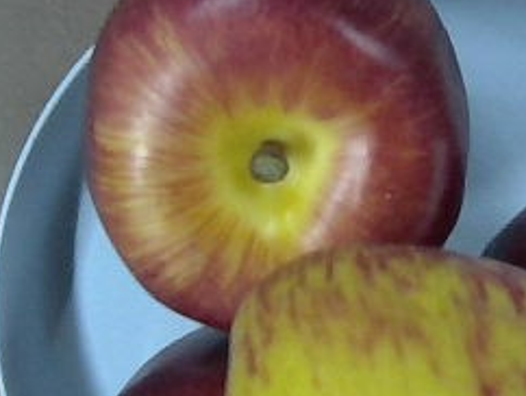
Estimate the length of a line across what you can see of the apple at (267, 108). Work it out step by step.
Real span ≈ 6.9 cm
Edges: (87, 178), (448, 38)
Span in pixels = sqrt((448 - 87)^2 + (178 - 38)^2) = 387 px
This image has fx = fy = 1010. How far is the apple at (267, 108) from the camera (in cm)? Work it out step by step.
Depth = focal length * real span / span in pixels = 1010 * 6.9 / 387 = 18.0 cm
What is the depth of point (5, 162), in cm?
24.7
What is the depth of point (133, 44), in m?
0.174
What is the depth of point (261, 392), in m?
0.117
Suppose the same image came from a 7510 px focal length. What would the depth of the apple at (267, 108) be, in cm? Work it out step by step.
Depth = focal length * real span / span in pixels = 7510 * 6.9 / 387 = 133.9 cm
